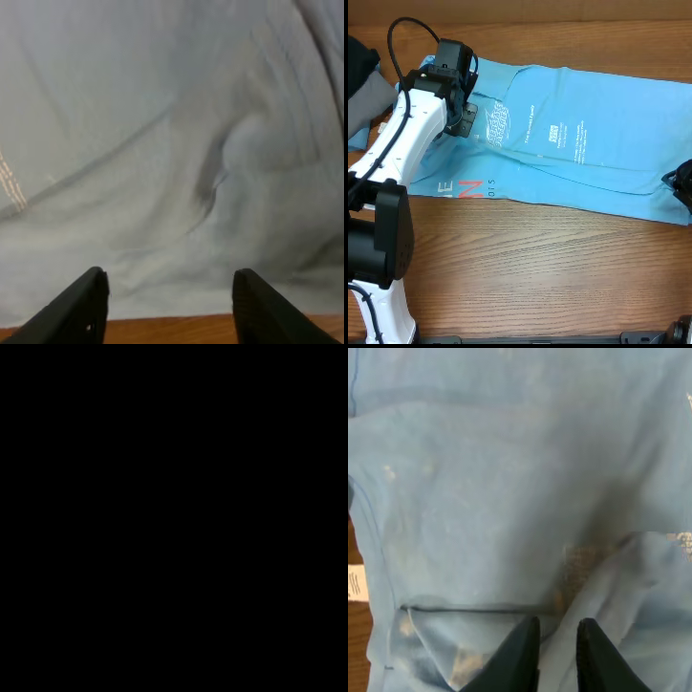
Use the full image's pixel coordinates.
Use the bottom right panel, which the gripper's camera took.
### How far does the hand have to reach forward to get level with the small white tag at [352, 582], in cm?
10.6

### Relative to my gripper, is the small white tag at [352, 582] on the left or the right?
left

